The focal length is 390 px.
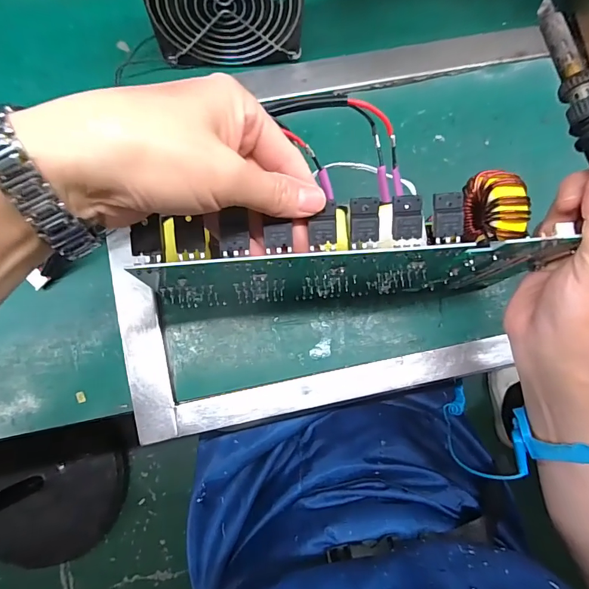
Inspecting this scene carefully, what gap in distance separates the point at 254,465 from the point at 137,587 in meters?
0.852

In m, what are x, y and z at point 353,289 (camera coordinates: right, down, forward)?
(0.048, -0.004, 0.325)

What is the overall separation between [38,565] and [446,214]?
1298 mm

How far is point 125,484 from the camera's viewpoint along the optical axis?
0.986 meters

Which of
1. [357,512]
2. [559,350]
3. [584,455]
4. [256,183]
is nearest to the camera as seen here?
[256,183]

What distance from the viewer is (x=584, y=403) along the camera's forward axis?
241 mm

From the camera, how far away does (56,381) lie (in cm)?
29.9

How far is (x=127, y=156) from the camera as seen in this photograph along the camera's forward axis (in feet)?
0.457

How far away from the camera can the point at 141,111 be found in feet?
0.468

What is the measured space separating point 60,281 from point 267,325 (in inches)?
6.72

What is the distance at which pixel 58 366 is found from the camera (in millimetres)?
303

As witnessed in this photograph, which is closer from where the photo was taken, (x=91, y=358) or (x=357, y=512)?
(x=91, y=358)

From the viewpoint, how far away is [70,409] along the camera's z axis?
0.295 m

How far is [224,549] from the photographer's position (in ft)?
1.280

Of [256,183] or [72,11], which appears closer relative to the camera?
[256,183]

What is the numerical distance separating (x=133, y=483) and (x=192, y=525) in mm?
724

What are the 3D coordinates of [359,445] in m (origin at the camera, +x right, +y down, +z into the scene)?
(0.064, 0.149, 0.386)

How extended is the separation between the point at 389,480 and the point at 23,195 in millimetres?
354

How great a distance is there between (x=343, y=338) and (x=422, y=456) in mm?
165

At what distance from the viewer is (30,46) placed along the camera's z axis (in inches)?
13.96

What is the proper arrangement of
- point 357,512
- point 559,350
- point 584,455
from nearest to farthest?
point 559,350, point 584,455, point 357,512

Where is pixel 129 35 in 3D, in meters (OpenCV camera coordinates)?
(-0.150, -0.235, 0.361)
